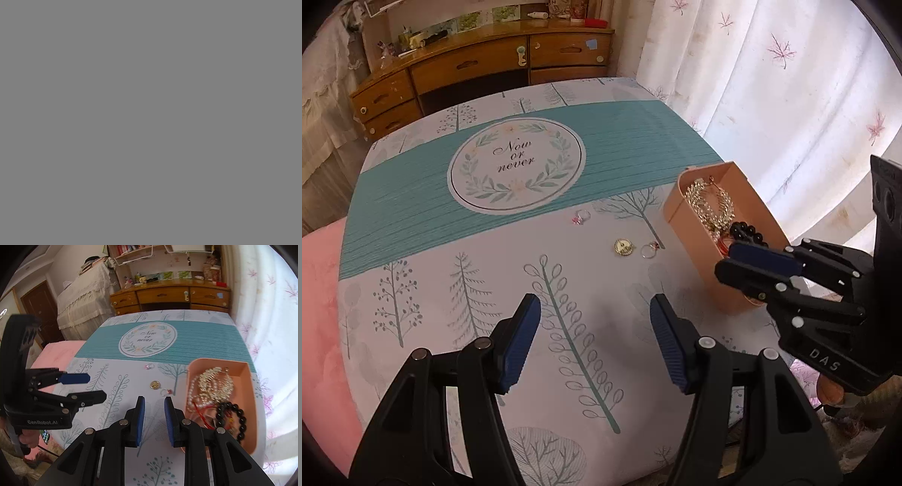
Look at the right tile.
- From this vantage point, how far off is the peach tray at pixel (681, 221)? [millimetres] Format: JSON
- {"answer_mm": 248}
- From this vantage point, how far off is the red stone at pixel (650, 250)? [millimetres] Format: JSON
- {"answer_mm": 251}
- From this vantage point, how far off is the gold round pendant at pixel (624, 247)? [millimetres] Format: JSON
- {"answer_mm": 245}
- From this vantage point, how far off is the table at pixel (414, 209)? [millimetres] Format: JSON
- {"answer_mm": 243}
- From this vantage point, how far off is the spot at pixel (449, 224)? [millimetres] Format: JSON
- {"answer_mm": 240}
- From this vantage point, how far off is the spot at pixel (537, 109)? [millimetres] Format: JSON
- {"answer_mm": 374}
